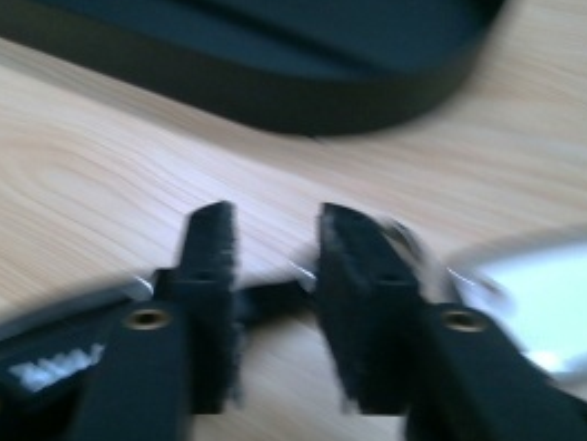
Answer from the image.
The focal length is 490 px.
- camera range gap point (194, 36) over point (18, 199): 0.055 metres
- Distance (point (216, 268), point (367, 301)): 0.024 metres
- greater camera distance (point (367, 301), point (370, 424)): point (370, 424)
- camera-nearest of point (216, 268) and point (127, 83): point (216, 268)
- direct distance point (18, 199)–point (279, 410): 0.118 metres
